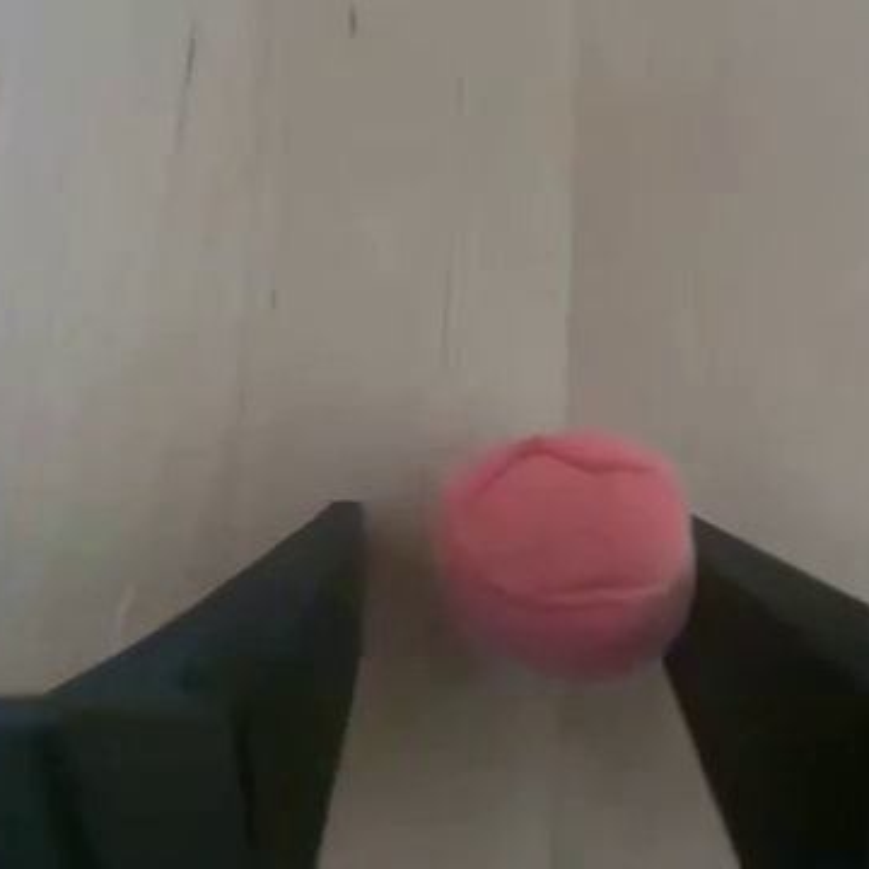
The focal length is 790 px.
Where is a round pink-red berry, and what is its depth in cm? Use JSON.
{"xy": [563, 553], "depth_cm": 8.0}
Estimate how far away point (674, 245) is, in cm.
11.6
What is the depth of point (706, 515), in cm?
11.3
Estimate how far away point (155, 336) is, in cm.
11.1
